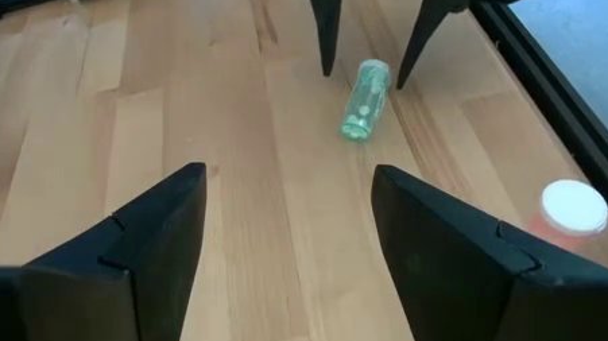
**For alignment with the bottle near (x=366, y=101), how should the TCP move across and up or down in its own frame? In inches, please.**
2.9 to the right, 1.9 down

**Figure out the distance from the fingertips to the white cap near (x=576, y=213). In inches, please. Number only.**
6.8

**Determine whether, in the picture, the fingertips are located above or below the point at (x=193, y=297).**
above

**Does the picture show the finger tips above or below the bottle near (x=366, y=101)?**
below

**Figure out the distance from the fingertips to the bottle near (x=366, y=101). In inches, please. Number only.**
9.1

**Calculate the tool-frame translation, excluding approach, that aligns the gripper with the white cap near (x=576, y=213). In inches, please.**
5.6 to the right, 2.3 down

